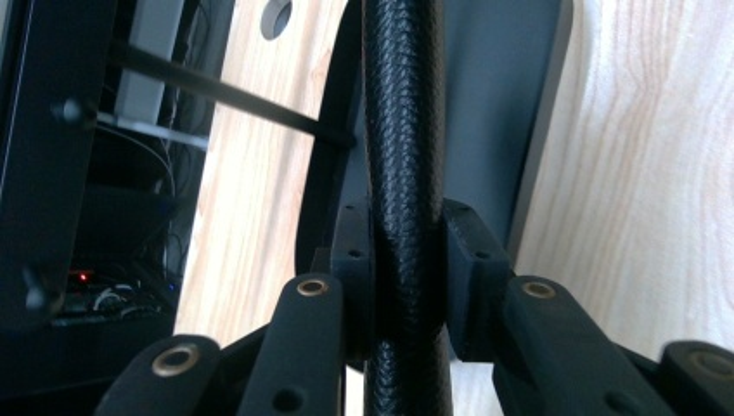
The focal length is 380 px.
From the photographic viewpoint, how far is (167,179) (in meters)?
1.655

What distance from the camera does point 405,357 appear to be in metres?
0.091

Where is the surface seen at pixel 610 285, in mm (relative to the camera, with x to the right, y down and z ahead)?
(122, 39, 188)

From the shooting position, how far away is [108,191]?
130.1cm

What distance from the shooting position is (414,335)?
0.091 metres

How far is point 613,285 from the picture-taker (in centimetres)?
18.7

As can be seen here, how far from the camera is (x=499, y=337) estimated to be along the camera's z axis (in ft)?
0.254

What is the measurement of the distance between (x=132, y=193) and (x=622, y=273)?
152.4 cm

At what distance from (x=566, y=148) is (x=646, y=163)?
3.7cm

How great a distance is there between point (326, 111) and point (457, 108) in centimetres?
9.5

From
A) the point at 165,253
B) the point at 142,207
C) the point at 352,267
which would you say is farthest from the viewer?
the point at 165,253

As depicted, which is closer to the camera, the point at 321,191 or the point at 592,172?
the point at 592,172

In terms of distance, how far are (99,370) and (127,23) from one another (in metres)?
1.155

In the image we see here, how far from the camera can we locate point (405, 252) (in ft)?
0.300

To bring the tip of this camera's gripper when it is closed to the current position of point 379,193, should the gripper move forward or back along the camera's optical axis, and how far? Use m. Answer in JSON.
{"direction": "back", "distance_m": 0.019}

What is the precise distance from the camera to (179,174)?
5.232 feet

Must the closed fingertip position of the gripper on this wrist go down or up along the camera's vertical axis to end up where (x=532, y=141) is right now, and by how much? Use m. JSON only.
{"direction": "up", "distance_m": 0.045}

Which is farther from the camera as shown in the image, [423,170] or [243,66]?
[243,66]

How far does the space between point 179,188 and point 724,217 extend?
171.7 centimetres

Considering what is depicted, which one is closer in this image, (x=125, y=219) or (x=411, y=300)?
(x=411, y=300)

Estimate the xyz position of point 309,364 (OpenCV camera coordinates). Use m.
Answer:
(-0.008, 0.023, 0.054)

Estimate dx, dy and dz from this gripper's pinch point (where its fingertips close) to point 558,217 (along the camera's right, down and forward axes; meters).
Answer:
(0.095, -0.002, 0.091)

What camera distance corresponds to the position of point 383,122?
93 millimetres

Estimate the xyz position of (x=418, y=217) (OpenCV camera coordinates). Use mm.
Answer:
(12, 2, 92)

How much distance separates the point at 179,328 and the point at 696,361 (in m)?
0.483

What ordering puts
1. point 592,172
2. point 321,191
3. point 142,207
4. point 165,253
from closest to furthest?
point 592,172, point 321,191, point 142,207, point 165,253

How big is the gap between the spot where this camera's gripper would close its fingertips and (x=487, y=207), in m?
0.130
